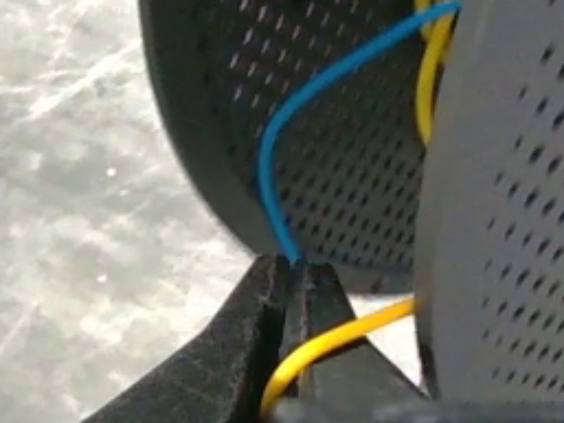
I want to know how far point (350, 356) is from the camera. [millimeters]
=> 101 millimeters
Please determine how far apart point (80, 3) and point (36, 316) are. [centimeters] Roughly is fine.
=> 14 centimeters
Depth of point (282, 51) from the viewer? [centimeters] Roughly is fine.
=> 16 centimeters
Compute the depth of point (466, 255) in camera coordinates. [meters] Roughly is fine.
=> 0.12 meters
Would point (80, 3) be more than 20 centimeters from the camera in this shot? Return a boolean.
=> true
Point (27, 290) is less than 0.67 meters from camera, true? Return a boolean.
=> true
